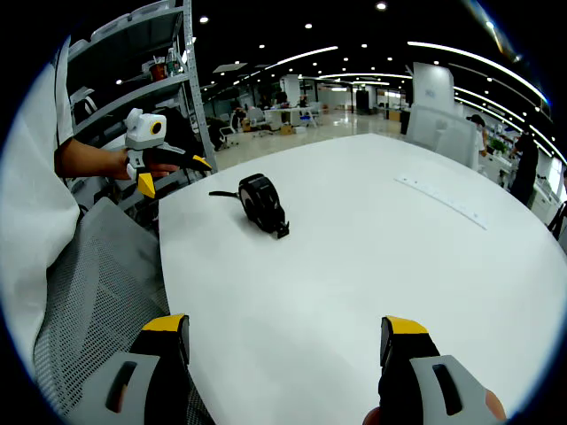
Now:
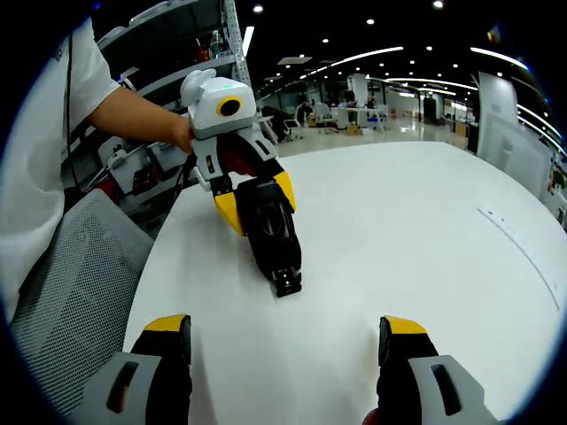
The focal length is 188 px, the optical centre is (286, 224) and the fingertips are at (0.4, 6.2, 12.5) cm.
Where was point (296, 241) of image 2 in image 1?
[281, 210]
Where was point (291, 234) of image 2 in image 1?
[279, 206]
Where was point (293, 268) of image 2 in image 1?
[282, 230]
